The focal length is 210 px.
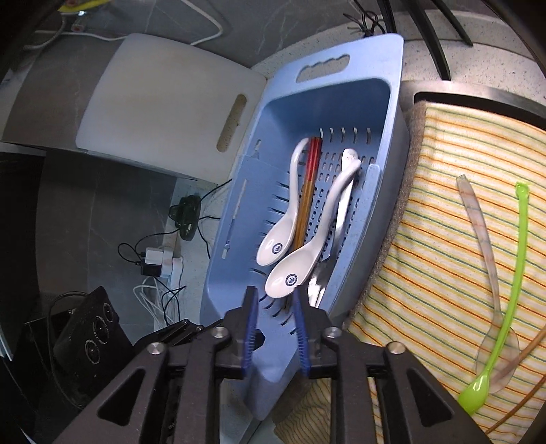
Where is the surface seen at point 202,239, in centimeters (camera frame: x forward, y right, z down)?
(49.1, -17.4, 0.6)

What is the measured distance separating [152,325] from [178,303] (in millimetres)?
259

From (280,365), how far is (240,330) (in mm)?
114

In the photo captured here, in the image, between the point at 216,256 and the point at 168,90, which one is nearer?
the point at 216,256

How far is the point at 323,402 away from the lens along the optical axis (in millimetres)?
157

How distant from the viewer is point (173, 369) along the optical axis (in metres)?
0.061

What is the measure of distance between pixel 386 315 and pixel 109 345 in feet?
0.722

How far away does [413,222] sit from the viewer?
0.427 ft

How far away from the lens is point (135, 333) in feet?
2.120

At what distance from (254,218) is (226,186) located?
0.203 meters

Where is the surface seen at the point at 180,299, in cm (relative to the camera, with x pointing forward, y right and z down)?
(57.6, -28.6, 18.9)

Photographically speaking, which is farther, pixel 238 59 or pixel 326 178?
pixel 238 59

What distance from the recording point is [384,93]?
12.1 centimetres

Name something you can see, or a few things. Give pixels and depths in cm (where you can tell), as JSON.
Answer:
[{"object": "green spoon", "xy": [516, 285]}, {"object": "striped cloth", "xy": [443, 239], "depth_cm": 11.2}]

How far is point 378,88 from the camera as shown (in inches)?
4.69

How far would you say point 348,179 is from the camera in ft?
0.603

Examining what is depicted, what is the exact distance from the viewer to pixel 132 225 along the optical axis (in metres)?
0.570

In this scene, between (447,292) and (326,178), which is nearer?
(447,292)
